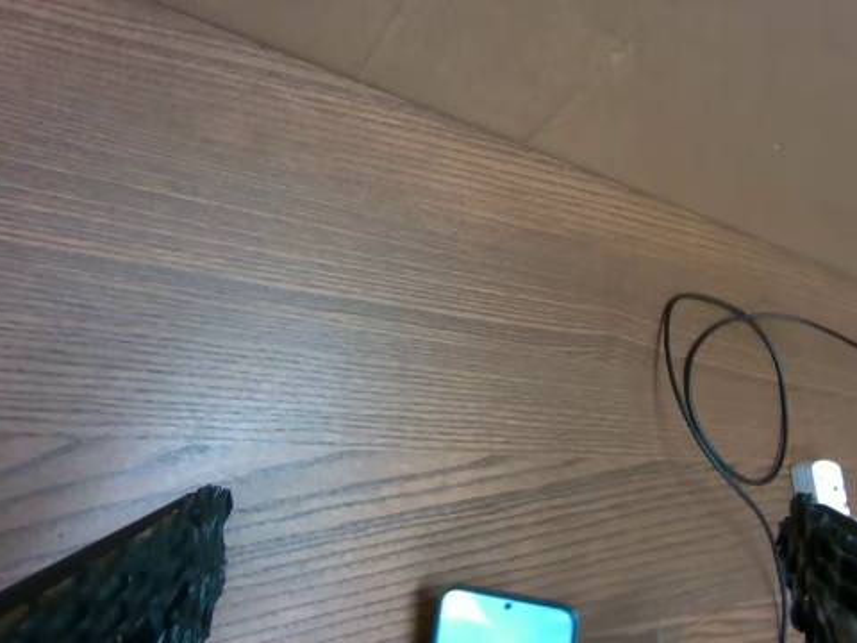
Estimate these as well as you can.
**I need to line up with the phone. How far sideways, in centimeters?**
Left: 1.8 cm

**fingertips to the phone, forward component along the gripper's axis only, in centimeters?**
16.4 cm

